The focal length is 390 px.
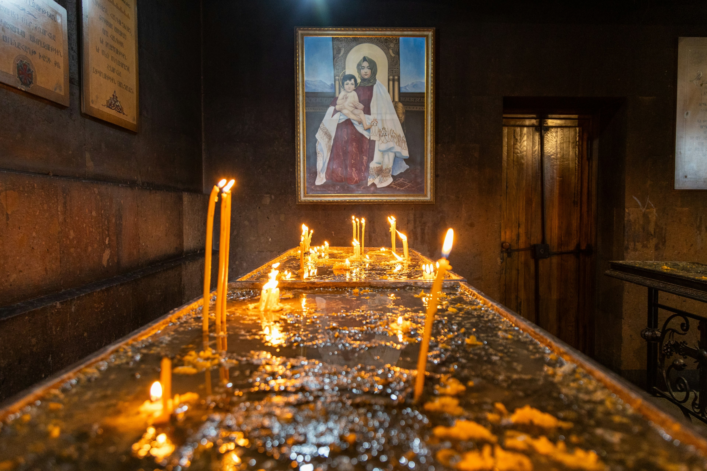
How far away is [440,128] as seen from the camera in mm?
4656

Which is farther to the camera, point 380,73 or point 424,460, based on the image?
point 380,73

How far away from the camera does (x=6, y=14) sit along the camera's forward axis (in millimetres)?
1997

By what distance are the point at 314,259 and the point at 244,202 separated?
2.12m

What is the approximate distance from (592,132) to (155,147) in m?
5.13

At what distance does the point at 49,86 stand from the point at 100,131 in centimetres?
53

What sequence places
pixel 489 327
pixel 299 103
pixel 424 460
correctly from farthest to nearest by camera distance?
pixel 299 103 → pixel 489 327 → pixel 424 460

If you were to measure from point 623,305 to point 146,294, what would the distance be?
497 centimetres

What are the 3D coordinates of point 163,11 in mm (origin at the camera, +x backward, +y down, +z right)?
(-3789, -2156, -1828)

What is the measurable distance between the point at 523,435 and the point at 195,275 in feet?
13.2

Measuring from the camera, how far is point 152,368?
91 centimetres

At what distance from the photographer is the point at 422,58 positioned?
4.58 metres

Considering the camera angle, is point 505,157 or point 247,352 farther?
point 505,157

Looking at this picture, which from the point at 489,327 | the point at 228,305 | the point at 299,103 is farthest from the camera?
the point at 299,103

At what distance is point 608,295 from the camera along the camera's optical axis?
479 centimetres

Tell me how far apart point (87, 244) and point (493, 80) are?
440 cm

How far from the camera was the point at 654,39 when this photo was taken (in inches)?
182

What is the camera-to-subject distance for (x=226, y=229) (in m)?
1.28

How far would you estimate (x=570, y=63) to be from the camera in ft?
15.2

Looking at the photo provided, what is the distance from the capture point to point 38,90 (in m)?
2.22

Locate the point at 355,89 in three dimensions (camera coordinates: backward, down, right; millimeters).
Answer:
(-4621, -1715, 27)

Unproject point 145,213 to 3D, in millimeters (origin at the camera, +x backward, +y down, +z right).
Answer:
(-3287, -187, -1738)

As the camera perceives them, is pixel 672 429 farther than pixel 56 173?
No
